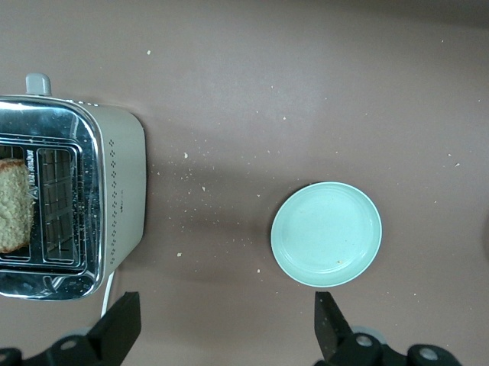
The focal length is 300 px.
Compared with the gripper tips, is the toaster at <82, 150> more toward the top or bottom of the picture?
Top.

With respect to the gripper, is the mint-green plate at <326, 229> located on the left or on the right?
Right.

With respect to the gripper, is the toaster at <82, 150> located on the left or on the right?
Left.

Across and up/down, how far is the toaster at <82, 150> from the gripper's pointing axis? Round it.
7 inches left; 3 inches up.

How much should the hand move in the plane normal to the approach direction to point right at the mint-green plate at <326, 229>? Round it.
6 inches right; 2 inches down.

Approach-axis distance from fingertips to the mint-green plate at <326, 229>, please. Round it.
15 inches.

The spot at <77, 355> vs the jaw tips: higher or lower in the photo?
Lower.

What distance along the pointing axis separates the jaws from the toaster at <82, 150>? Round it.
7 inches.

